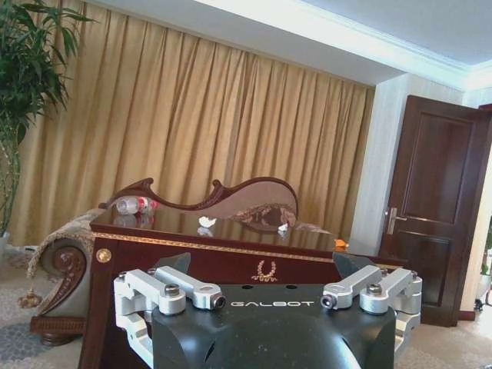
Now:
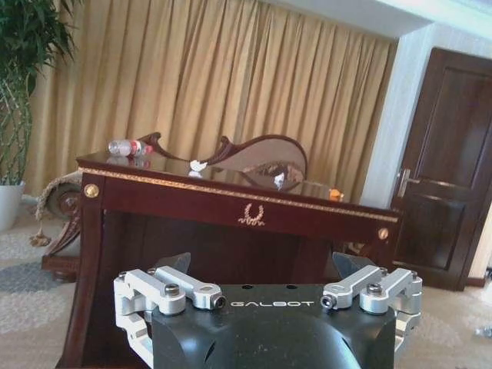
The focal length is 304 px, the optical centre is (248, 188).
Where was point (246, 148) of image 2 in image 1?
[238, 191]
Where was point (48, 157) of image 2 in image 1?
[33, 205]
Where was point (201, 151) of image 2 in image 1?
[192, 194]
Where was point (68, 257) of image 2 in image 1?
[59, 318]
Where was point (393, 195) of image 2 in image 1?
[383, 233]
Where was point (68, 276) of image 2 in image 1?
[58, 338]
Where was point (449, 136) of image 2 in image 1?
[430, 175]
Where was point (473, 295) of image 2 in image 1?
[467, 330]
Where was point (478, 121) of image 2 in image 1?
[454, 161]
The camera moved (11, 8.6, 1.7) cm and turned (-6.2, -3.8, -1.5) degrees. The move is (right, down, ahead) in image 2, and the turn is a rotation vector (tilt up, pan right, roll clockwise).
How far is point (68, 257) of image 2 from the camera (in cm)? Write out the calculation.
Same point in image 1: (59, 318)
Lens distortion: small
Corrected for the turn = (59, 318) rotated by (6.2, 3.8, 1.5) degrees = (90, 272)
Disparity in x = 90 − 68 = 22 px
Pixels from centre = 90 − 248 = -158 px
Depth = (focal length × move right − pixels from centre × move ahead) ÷ disparity = (304 × 11 − (-158) × 1.7) ÷ 22 = (3344 − (-268.6)) ÷ 22 = 3612.6 ÷ 22 = 164.2 cm
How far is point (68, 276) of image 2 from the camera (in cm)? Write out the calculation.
Same point in image 1: (58, 338)
Lens distortion: small
Corrected for the turn = (58, 338) rotated by (6.2, 3.8, 1.5) degrees = (89, 290)
Disparity in x = 89 − 68 = 21 px
Pixels from centre = 89 − 248 = -159 px
Depth = (focal length × move right − pixels from centre × move ahead) ÷ disparity = (304 × 11 − (-159) × 1.7) ÷ 21 = (3344 − (-270.3)) ÷ 21 = 3614.3 ÷ 21 = 172.1 cm
